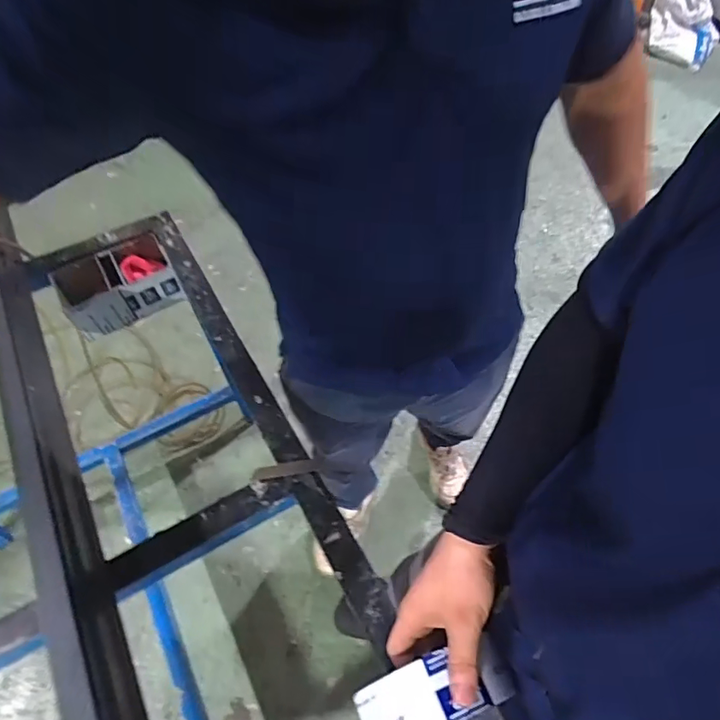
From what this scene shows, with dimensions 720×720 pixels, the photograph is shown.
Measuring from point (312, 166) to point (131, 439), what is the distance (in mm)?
1192

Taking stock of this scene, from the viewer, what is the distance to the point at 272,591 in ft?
4.474

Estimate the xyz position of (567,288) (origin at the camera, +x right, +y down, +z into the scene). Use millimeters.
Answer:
(845, -291, 2061)

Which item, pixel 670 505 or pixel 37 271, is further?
pixel 37 271

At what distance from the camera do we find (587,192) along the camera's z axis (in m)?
2.412

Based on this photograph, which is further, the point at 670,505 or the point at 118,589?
the point at 118,589

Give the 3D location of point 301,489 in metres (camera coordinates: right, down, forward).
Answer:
(-0.077, 0.170, 0.665)

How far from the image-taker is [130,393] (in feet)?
5.674

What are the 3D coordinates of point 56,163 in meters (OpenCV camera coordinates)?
(-0.254, -0.164, 0.424)

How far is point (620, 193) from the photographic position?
0.699 metres

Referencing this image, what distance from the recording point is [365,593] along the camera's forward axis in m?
0.586

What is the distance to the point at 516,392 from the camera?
18.72 inches

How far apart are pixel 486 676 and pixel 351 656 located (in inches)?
38.50

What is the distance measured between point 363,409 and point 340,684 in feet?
2.775

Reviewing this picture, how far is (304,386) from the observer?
757 millimetres

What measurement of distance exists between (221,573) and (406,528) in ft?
1.741

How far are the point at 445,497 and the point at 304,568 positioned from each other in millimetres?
441

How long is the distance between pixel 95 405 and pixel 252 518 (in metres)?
1.281

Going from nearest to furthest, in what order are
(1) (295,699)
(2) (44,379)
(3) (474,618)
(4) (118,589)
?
(3) (474,618), (4) (118,589), (2) (44,379), (1) (295,699)

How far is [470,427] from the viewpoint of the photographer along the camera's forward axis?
1.063 m

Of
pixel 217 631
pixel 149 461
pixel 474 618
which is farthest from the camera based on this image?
pixel 149 461

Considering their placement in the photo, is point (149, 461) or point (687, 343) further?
point (149, 461)

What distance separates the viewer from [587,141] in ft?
2.096
